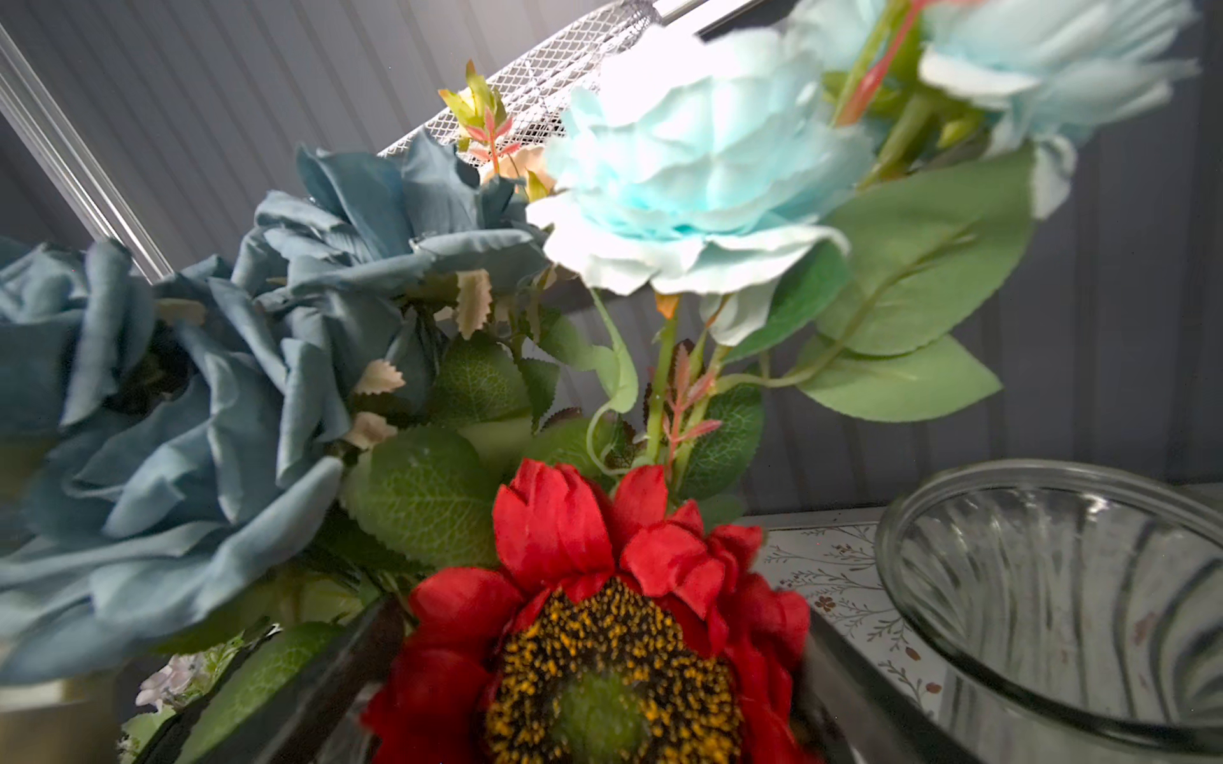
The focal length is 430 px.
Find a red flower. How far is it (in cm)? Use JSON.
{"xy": [664, 616], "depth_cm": 9.0}
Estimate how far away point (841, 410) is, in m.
0.117
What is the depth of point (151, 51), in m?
0.509
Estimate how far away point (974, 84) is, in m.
0.080
